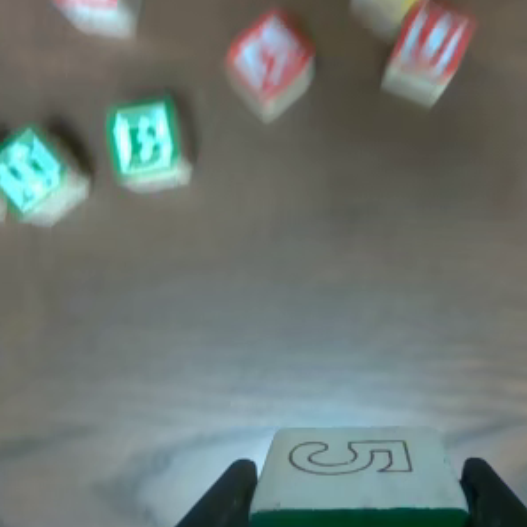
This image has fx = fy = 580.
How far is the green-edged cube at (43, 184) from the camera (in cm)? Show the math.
True size ≈ 4.1 cm
Endpoints: (9, 140), (66, 213)
Size in the image = sqrt((66 - 9)^2 + (213 - 140)^2) = 93 px
Depth = focal length * true size / size in the image = 580 * 4.1 / 93 = 25.6 cm
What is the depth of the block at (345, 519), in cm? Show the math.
True size ≈ 2.8 cm
Endpoints: (251, 519), (467, 519)
Size in the image = 467 - 251 = 216 px
Depth = focal length * true size / size in the image = 580 * 2.8 / 216 = 7.5 cm
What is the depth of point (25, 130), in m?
0.288
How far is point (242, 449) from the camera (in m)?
0.296
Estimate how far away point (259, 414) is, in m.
0.296
